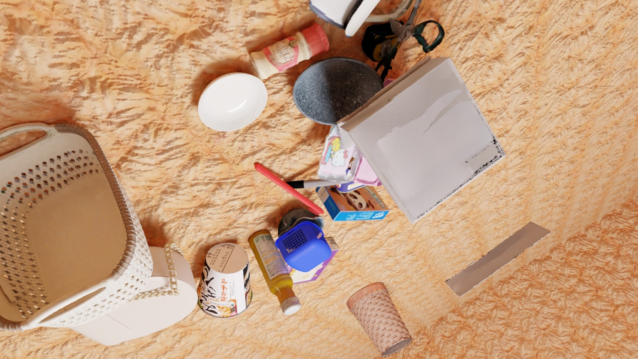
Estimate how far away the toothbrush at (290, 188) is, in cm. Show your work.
Opposite edges: (254, 163), (322, 214)
Physical size across the line of sight ~ 16.5 cm
Size in the image = sqrt((322 - 254)**2 + (214 - 163)**2) = 85 px
Focal length ~ 460 px
Distance = focal length * physical size / size in the image = 460 * 16.5 / 85 = 89.3 cm
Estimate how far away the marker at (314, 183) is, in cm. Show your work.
Opposite edges: (289, 185), (350, 181)
Physical size across the line of sight ~ 11.8 cm
Size in the image = sqrt((350 - 289)**2 + (185 - 181)**2) = 61 px
Distance = focal length * physical size / size in the image = 460 * 11.8 / 61 = 89.0 cm
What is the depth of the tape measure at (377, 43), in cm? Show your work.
Opposite edges: (378, 23), (378, 62)
Physical size across the line of sight ~ 5.9 cm
Size in the image = 62 - 23 = 39 px
Distance = focal length * physical size / size in the image = 460 * 5.9 / 39 = 69.6 cm
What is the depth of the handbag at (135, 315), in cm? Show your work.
Opposite edges: (180, 249), (93, 340)
Physical size across the line of sight ~ 21.8 cm
Size in the image = sqrt((180 - 93)**2 + (340 - 249)**2) = 126 px
Distance = focal length * physical size / size in the image = 460 * 21.8 / 126 = 79.6 cm
